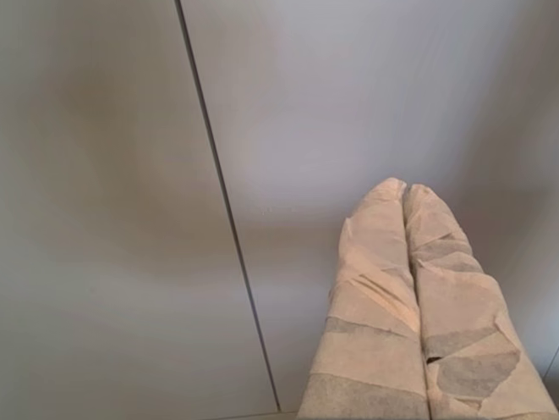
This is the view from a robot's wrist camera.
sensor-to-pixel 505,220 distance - 62.2cm
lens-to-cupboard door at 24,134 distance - 50.6cm
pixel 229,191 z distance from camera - 56.8cm
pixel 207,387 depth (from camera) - 86.6cm
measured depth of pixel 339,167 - 55.2cm
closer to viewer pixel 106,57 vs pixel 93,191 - pixel 106,57
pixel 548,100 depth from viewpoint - 50.3cm
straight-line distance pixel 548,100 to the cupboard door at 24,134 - 47.2cm
